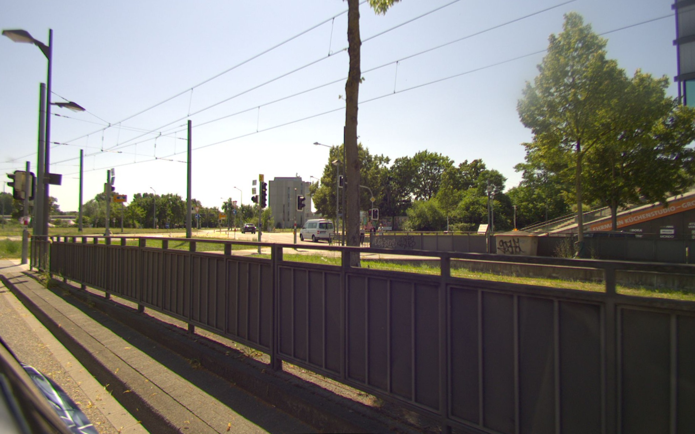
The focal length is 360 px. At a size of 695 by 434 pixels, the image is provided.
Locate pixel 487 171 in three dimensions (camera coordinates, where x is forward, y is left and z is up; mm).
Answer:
(75569, -30500, 9028)

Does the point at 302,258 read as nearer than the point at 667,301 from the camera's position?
No

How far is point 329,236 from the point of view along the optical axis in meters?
32.1

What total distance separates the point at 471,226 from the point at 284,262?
54.5 metres

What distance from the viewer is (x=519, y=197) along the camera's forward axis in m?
65.3

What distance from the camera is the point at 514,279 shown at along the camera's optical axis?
9.63m

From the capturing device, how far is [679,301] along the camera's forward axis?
665 cm

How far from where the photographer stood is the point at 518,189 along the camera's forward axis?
64.2 metres

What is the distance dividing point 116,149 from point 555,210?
5831 cm

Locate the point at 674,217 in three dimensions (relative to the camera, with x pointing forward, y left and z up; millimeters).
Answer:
(28802, -26517, -142)

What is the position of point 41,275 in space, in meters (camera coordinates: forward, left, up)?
(8.96, 7.47, -1.44)

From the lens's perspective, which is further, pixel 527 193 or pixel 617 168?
pixel 527 193

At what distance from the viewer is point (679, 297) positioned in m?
7.15

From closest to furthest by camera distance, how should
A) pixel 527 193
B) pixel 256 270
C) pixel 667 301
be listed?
pixel 667 301 < pixel 256 270 < pixel 527 193

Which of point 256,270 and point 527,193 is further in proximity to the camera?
point 527,193

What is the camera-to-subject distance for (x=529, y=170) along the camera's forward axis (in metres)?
62.8

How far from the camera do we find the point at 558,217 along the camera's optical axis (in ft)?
187

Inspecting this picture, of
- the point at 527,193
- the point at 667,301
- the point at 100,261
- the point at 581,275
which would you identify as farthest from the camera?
the point at 527,193

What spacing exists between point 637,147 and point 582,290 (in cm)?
1409

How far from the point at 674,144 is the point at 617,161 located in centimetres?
944

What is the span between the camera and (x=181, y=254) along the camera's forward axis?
17411 mm

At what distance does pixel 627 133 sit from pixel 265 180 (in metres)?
15.3

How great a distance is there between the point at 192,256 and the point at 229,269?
6.17 metres
